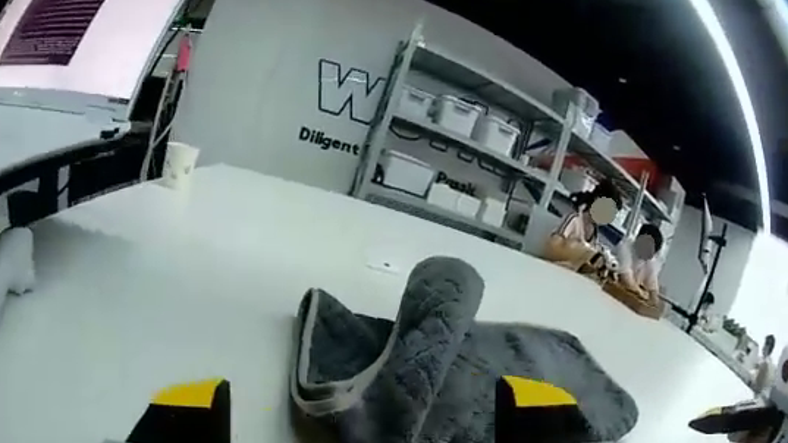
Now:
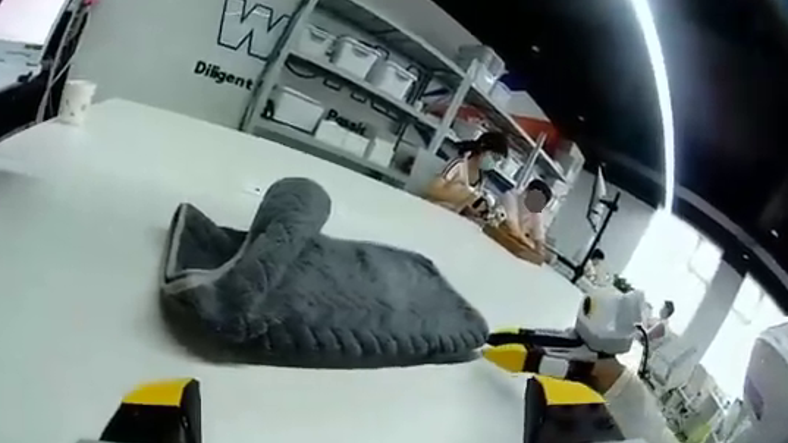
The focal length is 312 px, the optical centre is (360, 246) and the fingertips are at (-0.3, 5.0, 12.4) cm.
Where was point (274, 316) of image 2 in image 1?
[439, 436]
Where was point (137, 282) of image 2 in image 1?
[256, 382]
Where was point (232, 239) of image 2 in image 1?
[373, 330]
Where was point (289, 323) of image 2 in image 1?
[455, 442]
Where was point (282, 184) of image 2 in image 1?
[429, 265]
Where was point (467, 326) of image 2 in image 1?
[620, 413]
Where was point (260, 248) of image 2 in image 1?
[419, 351]
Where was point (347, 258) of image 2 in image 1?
[498, 346]
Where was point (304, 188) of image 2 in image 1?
[457, 271]
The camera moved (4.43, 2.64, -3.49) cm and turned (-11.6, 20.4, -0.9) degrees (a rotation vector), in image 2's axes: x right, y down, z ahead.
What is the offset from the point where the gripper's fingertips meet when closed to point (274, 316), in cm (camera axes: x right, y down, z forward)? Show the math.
Match in image 1: (439, 436)
Lens distortion: too large to triangulate
Estimated depth ≈ 20.4 cm
Right of the camera ≈ -5.8 cm
Down from the camera ≈ 4.7 cm
From the fingertips = (right, down, depth) - fingertips = (-5.8, 4.7, 20.4) - (-0.3, 5.0, 12.4) = (-5.5, -0.3, 8.0) cm
If I closed now, would that point be between the fingertips? no
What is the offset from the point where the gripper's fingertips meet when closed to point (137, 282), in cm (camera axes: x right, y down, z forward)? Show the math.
Match in image 1: (256, 382)
Lens distortion: too large to triangulate
Estimated depth ≈ 19.9 cm
Right of the camera ≈ -17.6 cm
Down from the camera ≈ 2.8 cm
From the fingertips = (right, down, depth) - fingertips = (-17.6, 2.8, 19.9) - (-0.3, 5.0, 12.4) = (-17.3, -2.2, 7.5) cm
If I closed now, would that point be between the fingertips? no
